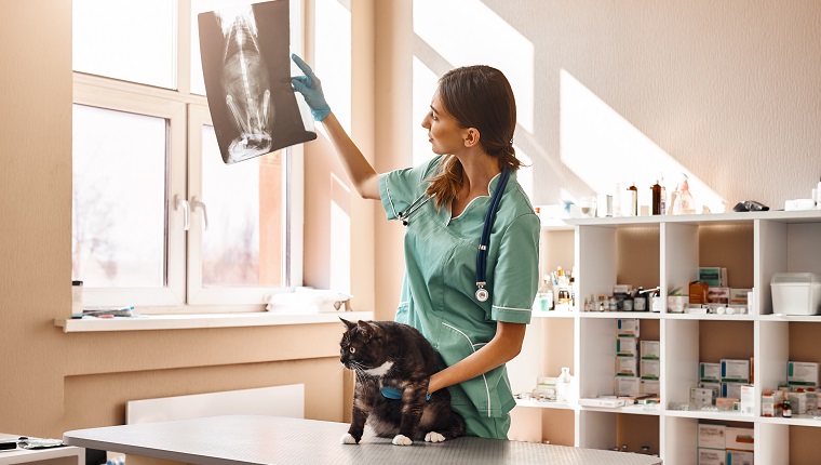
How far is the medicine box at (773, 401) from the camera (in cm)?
345.3
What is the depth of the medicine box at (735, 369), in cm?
377.9
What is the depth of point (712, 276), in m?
3.846
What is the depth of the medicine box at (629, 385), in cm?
394.9
